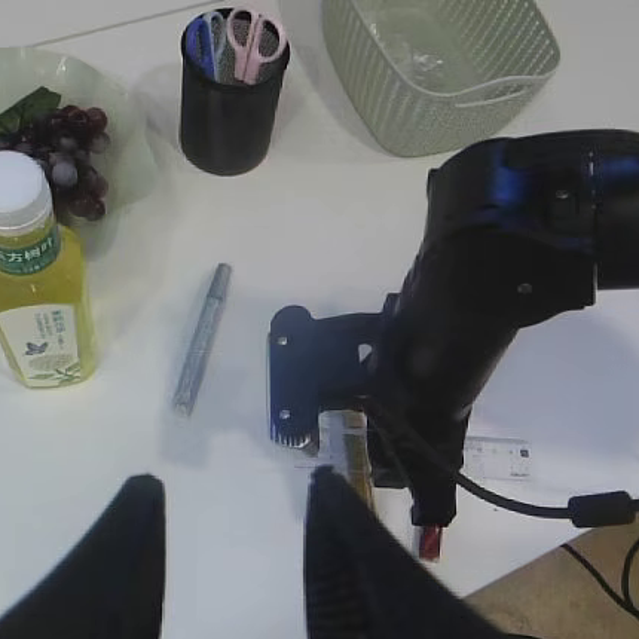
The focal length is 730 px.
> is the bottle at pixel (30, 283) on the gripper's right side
nope
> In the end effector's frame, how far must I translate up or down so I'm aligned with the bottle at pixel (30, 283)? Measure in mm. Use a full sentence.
The TCP, moving up or down in the gripper's frame to center on the bottle at pixel (30, 283), needs to go 48 millimeters down.
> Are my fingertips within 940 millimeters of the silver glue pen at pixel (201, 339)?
yep
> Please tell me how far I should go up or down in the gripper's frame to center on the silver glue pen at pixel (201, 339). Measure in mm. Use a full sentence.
In gripper coordinates, the vertical correction needed to align with the silver glue pen at pixel (201, 339) is 128 millimeters down.
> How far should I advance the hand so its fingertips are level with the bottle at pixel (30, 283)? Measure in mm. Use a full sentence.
The approach depth from the fingertips to the bottle at pixel (30, 283) is about 287 millimeters.
